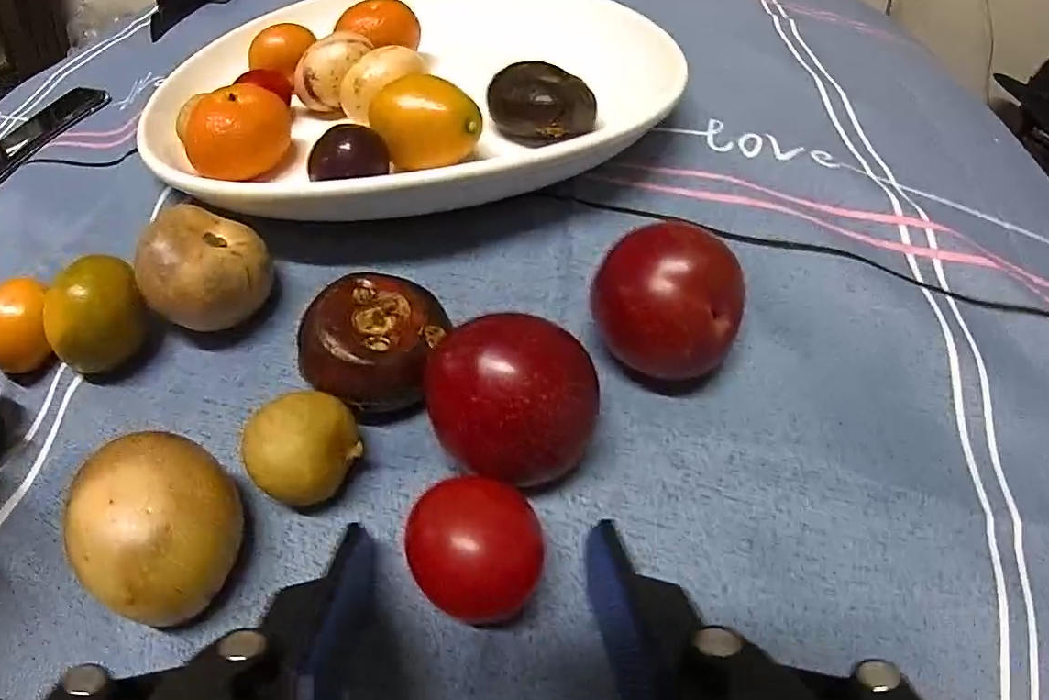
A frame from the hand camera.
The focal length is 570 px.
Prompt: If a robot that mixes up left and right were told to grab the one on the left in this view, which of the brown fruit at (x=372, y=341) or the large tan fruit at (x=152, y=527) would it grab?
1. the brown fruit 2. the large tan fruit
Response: 1

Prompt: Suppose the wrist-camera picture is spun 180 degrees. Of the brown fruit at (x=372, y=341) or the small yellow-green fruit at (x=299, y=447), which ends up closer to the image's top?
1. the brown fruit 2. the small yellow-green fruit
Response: 2

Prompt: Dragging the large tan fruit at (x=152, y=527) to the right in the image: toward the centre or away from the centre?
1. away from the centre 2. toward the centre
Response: 2

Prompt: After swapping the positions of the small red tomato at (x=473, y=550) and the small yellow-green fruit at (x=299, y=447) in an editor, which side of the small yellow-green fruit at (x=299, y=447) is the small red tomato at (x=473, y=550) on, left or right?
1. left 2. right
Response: 1

